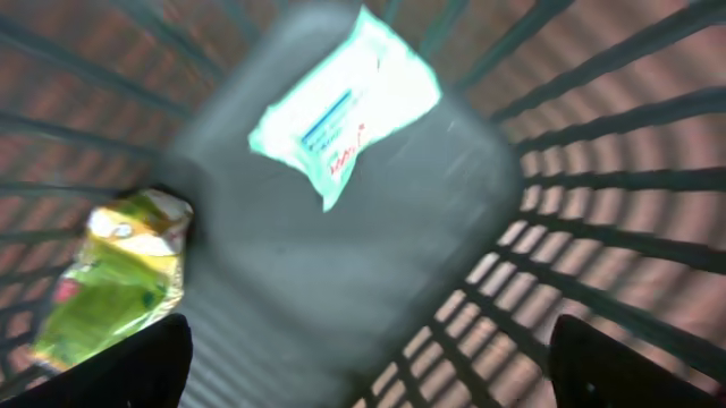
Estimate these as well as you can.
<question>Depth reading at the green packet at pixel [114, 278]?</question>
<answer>24.7 centimeters</answer>
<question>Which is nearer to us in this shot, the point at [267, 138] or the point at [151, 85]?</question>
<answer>The point at [151, 85]</answer>
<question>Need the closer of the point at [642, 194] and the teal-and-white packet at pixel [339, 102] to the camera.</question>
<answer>The point at [642, 194]</answer>
